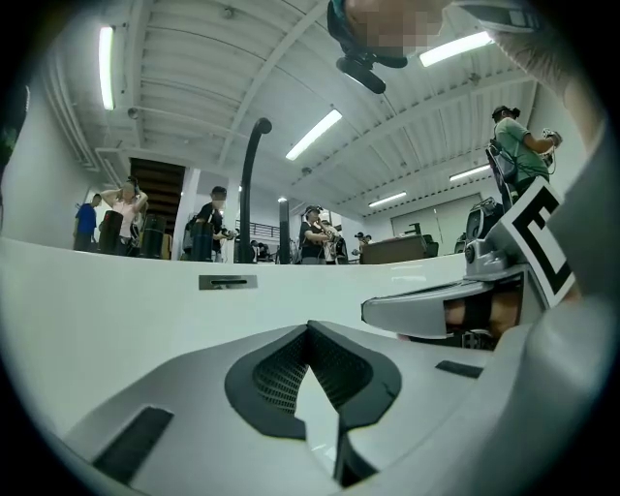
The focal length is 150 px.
[request] Say the depth of the curved black faucet @ (246, 189).
[reply] around 34 centimeters
[request] Say the depth of the point at (217, 134).
[reply] around 186 centimeters
[request] Say the depth of the point at (272, 315).
[reply] around 28 centimeters
[request] Say the depth of the point at (270, 154).
[reply] around 255 centimeters
[request] Say the depth of the point at (346, 118).
[reply] around 183 centimeters
[request] Say the depth of the point at (333, 260).
[reply] around 251 centimeters
[request] Can you tell how far the point at (300, 120) is from the camera?
[reply] around 187 centimeters
[request] Range to the point at (251, 289)?
[reply] around 27 centimeters
